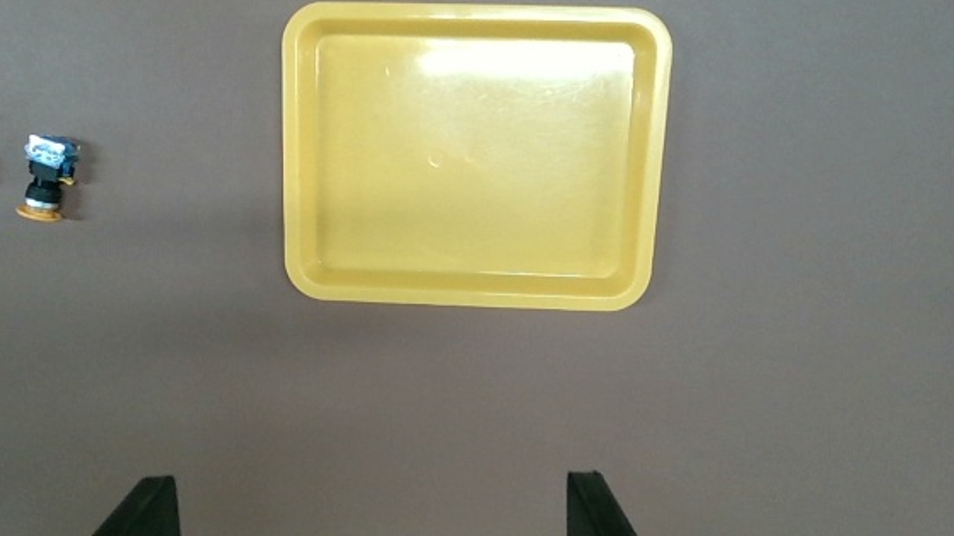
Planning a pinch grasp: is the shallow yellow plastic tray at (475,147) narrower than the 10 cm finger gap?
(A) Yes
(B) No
(B)
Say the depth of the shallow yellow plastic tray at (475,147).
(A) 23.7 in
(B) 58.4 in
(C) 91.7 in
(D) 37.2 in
(A)
